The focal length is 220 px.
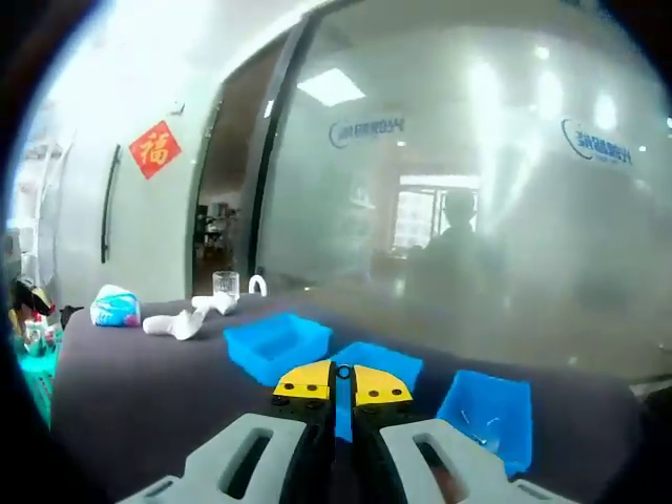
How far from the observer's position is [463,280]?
0.419 m

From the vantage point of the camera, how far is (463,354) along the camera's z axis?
16.29 inches

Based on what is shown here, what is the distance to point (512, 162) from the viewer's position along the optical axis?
1.105 ft

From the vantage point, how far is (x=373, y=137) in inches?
20.56

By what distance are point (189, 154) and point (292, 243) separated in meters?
1.282

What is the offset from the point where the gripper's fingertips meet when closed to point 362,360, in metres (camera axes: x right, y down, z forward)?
(0.013, 0.113, 0.209)

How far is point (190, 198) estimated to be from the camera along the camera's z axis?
126.5cm

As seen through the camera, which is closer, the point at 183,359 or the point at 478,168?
the point at 183,359

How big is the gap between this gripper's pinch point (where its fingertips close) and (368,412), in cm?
6.2

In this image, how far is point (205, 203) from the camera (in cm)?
129.8

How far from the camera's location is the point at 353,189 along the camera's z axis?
1.856ft

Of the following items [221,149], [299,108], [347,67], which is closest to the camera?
[347,67]

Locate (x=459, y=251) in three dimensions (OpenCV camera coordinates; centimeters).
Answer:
(23.2, -1.4, 42.2)

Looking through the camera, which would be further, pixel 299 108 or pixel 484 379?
pixel 299 108

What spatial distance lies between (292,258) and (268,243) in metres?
0.144

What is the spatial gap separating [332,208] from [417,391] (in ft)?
1.613

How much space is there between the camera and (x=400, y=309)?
50.5 cm

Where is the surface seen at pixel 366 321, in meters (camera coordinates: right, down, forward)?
(0.049, 0.165, 0.558)

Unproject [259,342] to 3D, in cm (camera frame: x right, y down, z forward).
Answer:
(-16.0, 15.5, 36.3)

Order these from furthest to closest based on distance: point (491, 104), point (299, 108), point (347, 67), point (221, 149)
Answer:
point (221, 149) > point (299, 108) > point (347, 67) > point (491, 104)

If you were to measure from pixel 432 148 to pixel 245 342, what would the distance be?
1.809 ft

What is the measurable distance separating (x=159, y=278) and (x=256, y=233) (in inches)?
42.69

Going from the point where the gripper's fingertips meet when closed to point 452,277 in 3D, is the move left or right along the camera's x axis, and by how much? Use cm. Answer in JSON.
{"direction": "right", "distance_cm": 20.9}

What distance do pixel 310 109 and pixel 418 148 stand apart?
1.462 ft

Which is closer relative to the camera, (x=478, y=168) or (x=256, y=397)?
(x=256, y=397)

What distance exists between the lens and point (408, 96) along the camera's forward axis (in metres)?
0.454

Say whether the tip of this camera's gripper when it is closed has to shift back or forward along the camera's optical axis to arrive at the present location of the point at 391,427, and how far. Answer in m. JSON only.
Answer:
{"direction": "back", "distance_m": 0.071}
